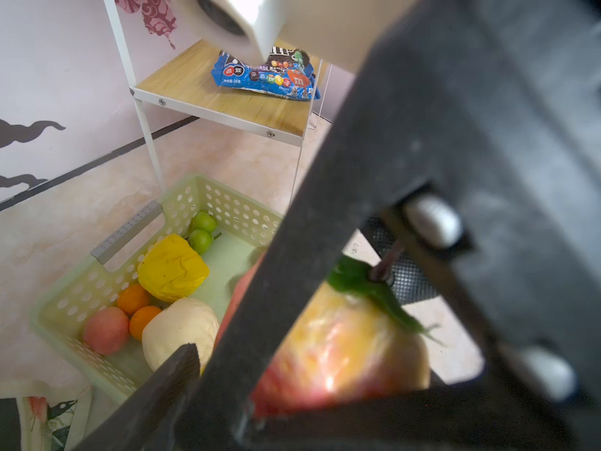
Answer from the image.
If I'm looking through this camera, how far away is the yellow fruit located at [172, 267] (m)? Around 0.267 m
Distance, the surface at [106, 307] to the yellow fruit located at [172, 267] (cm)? Around 8.1 cm
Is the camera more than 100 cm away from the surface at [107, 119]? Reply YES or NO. NO
